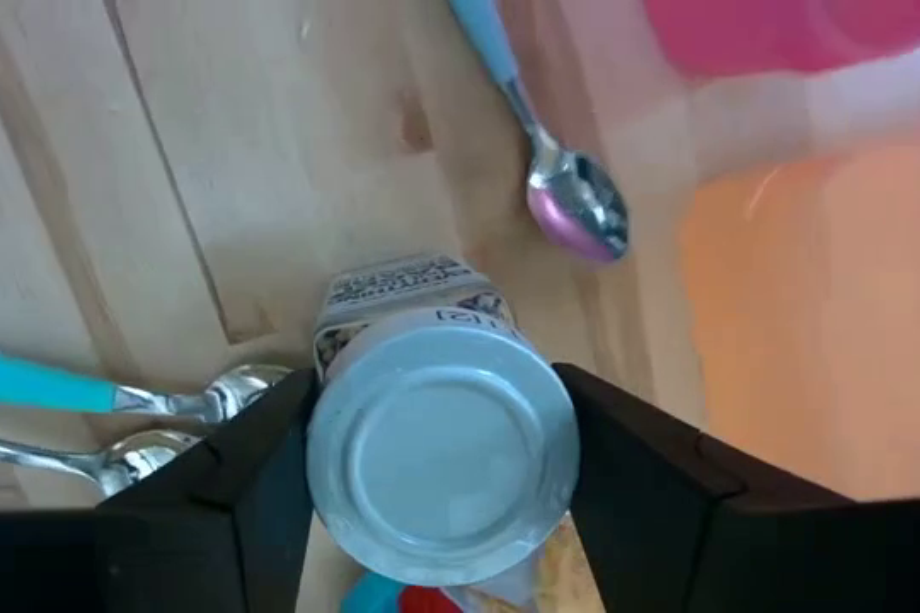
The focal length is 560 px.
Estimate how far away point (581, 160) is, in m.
0.184
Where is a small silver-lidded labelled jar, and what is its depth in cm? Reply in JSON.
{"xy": [450, 281], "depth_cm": 12.6}
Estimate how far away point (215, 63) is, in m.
0.177
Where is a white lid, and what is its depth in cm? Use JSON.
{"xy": [442, 433], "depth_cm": 8.8}
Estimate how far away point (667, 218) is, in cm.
19.8
